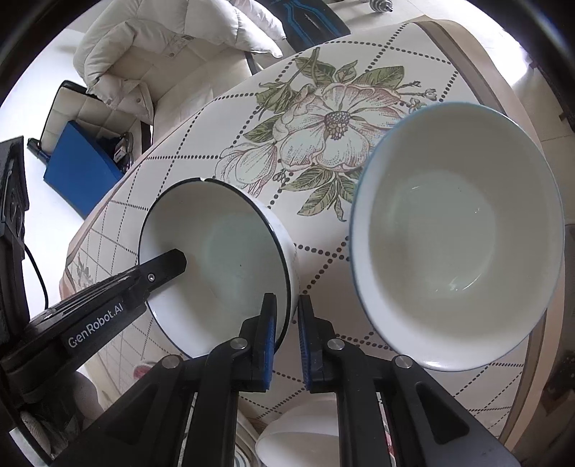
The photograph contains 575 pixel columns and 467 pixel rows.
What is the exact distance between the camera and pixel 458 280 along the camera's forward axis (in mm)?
115

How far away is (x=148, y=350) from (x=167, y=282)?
0.20 m

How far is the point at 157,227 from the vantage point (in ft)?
0.42

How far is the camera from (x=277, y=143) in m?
0.15

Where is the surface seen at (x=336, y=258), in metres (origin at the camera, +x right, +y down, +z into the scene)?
(0.034, 0.009, 0.145)

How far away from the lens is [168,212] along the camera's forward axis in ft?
0.41

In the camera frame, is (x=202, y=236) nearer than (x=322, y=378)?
No

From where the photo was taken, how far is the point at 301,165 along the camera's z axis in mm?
146

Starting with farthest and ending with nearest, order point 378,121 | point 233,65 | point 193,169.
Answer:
point 233,65
point 193,169
point 378,121

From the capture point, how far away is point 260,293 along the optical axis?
0.15 metres

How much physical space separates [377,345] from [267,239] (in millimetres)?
112

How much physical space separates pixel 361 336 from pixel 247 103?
0.662 ft

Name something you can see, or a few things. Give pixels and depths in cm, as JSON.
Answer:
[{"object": "black-rimmed bowl", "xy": [223, 259], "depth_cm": 15.8}]

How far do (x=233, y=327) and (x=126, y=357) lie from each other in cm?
32.7

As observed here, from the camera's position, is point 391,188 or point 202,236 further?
point 202,236

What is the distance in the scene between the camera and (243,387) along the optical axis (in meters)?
0.06

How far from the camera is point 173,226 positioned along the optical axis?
133mm

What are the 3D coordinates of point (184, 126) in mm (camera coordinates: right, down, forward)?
(-98, -115, 179)
